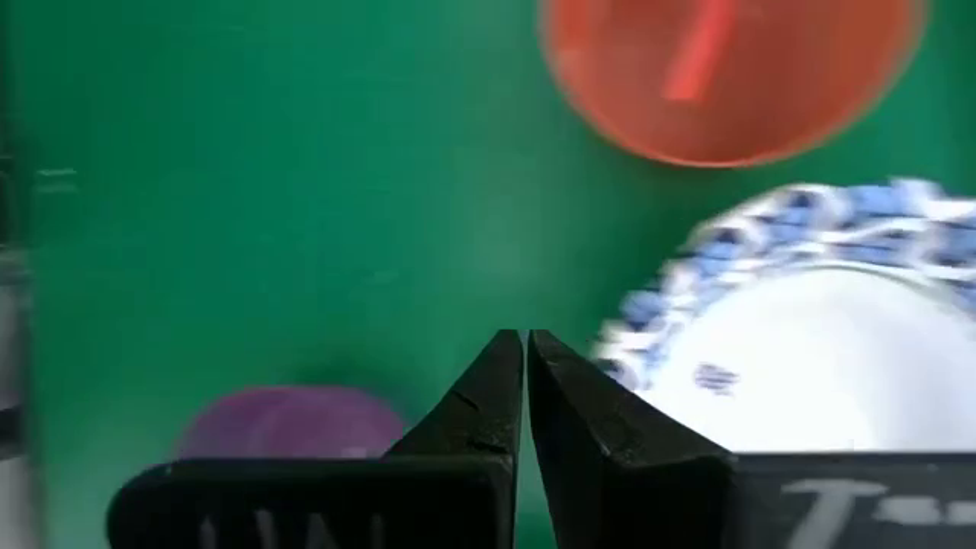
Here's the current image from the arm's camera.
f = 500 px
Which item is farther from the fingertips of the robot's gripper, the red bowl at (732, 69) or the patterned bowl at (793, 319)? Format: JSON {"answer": "red bowl"}
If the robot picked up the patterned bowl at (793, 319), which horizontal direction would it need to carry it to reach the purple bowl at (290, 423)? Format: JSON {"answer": "left"}
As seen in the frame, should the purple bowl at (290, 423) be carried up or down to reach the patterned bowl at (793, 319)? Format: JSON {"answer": "up"}
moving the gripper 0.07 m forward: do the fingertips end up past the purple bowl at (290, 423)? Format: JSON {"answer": false}
